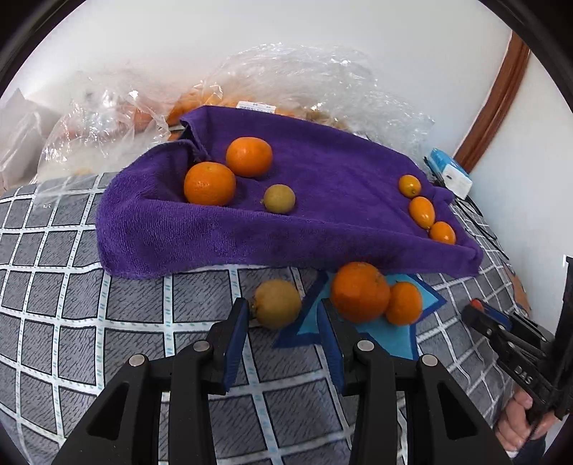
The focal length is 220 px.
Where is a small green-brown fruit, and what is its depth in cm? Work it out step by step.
Pixel: (279, 198)
Endpoints: (264, 194), (295, 204)
Span in the image = √((295 - 264)² + (204 - 194)²) = 33 px
Actual span ≈ 2.5 cm
Distance = focal length · actual span / span in the image = 220 · 2.5 / 33 = 16.7 cm
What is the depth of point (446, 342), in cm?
14.3
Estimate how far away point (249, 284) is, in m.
0.136
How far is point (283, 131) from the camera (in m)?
0.262
